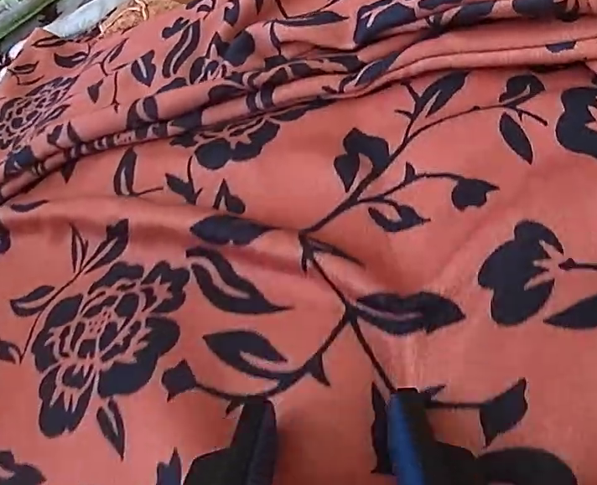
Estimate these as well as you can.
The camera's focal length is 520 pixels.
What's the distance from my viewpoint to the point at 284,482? Roughly 4.6 in from the viewpoint.
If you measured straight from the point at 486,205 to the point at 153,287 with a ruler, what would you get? I'd say 4.5 in.
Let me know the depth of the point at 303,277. Maybe 6.0 in.
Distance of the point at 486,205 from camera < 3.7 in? no
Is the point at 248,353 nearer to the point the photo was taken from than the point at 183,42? yes
